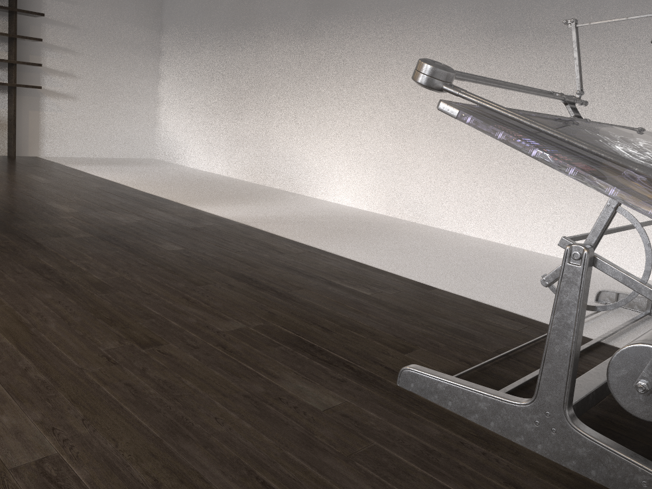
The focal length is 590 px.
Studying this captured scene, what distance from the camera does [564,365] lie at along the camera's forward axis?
1.54 metres

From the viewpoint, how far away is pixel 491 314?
2772 mm

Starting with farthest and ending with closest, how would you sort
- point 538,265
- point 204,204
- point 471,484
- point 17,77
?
point 17,77 > point 204,204 > point 538,265 > point 471,484

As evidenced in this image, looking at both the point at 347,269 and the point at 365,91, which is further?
the point at 365,91

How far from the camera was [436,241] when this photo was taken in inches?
171

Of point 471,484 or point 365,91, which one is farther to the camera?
point 365,91

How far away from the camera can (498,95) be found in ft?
14.5

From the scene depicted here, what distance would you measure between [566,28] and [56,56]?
564cm

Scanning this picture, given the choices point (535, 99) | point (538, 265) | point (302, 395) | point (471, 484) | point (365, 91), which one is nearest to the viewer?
point (471, 484)

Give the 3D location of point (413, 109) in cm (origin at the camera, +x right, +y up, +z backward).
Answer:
(75, 115, -496)

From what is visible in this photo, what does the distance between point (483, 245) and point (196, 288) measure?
2451 millimetres

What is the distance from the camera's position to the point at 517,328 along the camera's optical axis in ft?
8.55

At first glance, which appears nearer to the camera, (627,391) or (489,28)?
(627,391)

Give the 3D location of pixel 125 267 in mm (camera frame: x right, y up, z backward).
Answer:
(-989, -114, -2902)

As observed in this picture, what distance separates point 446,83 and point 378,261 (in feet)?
6.52

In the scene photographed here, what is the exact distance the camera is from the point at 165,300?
250 centimetres

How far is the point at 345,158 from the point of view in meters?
5.55

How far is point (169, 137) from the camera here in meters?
7.70

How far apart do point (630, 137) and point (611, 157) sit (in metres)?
0.99

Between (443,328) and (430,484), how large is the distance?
113 cm

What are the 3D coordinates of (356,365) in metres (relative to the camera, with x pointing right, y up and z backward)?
(0.11, -0.42, -2.06)

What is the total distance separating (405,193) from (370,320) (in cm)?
273

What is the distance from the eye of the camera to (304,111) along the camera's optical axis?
19.3ft
